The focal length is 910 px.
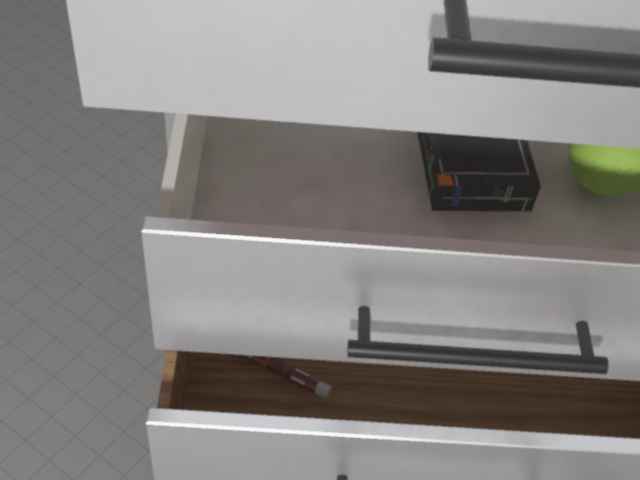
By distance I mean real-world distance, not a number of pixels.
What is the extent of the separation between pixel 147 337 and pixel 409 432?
0.292 metres

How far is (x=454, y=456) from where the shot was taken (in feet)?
2.033

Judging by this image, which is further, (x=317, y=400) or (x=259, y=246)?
(x=317, y=400)

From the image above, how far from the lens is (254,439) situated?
60.9 centimetres

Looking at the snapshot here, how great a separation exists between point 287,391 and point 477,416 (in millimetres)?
160

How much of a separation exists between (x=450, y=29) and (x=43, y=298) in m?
0.610

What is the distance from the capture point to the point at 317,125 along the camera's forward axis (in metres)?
0.767

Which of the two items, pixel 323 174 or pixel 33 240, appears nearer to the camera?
pixel 323 174

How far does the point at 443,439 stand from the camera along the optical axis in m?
0.605

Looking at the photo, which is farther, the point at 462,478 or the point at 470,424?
the point at 470,424

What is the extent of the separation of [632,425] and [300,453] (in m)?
0.310

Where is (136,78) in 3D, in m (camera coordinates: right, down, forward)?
(-0.069, -0.061, 0.344)

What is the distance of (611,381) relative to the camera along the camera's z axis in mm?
790

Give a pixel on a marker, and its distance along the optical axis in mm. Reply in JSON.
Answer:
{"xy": [291, 374], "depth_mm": 758}

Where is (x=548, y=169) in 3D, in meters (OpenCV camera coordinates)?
(0.190, -0.058, 0.754)

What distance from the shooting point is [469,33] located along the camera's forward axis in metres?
0.299

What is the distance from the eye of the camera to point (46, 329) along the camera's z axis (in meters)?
0.800

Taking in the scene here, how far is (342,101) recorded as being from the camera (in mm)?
350
